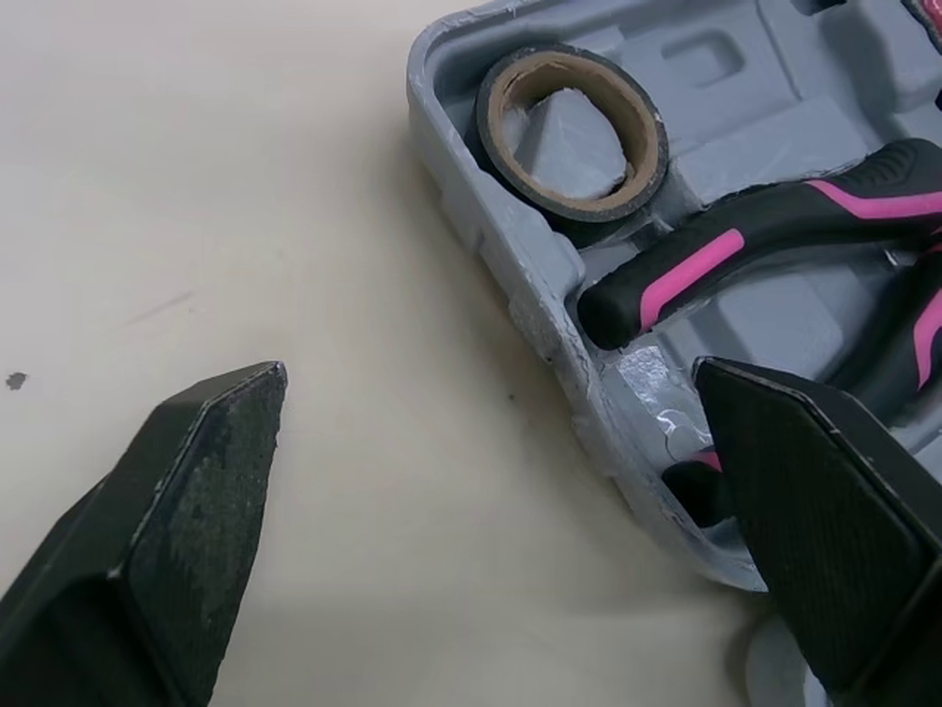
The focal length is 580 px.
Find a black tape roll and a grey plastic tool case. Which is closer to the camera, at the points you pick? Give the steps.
Black tape roll: pixel (527, 74), depth ≈ 11.7 cm
Grey plastic tool case: pixel (770, 89), depth ≈ 13.8 cm
Compare the depths: 11.7 < 13.8
Closer: black tape roll
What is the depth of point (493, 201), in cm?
10.2
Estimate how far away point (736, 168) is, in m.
0.128
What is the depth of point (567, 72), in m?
0.121
